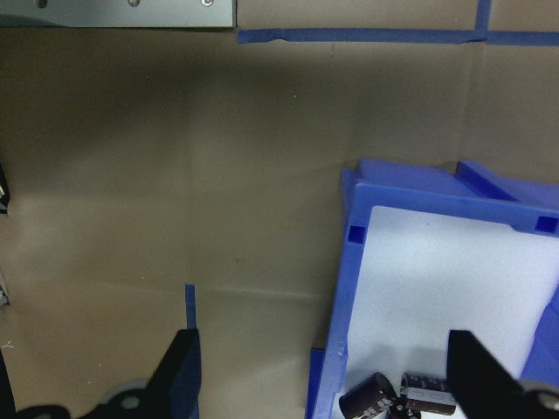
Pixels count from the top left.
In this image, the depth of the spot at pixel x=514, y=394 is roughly 4 in.
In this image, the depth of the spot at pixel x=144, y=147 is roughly 14 in.
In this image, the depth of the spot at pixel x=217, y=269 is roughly 16 in.
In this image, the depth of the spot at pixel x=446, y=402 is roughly 14 in.
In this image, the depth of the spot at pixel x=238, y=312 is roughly 16 in.
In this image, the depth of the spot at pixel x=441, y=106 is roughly 13 in.
